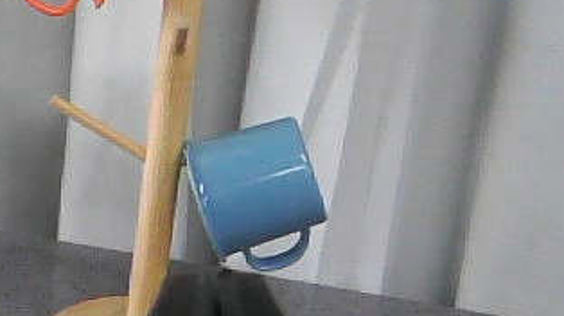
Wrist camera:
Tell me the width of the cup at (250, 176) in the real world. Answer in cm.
7 cm
